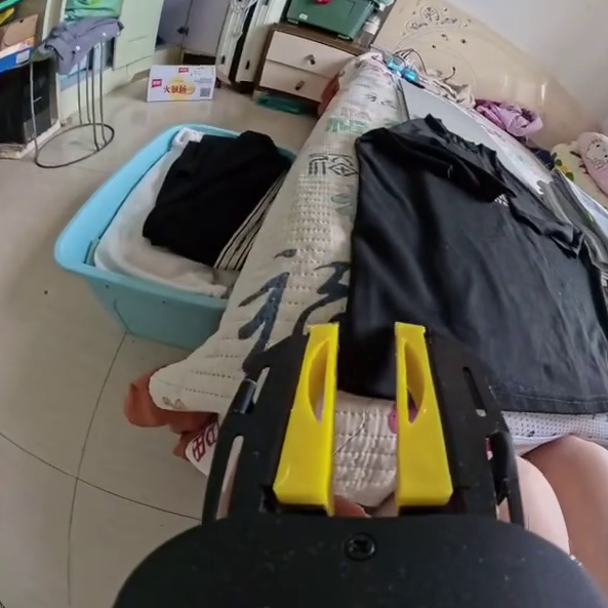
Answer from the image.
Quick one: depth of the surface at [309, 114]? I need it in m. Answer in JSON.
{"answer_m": 1.607}

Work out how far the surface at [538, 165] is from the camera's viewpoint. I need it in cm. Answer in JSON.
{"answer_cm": 119.0}

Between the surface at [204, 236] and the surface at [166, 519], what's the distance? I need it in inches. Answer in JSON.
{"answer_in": 22.0}

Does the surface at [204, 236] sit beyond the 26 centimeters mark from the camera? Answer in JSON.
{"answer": true}

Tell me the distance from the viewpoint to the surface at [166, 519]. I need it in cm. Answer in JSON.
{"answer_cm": 45.9}

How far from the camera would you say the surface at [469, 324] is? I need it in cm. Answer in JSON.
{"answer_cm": 22.0}

